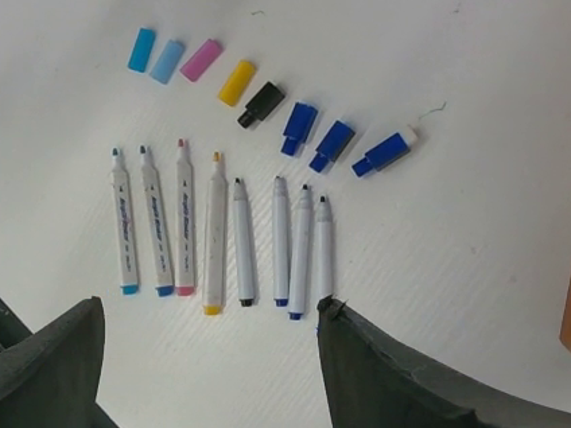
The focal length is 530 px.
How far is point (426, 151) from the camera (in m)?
0.308
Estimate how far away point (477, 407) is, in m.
0.074
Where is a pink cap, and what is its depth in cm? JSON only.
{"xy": [206, 55], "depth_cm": 36.5}
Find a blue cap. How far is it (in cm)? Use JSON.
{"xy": [143, 46], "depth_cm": 38.9}
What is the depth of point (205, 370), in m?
0.369
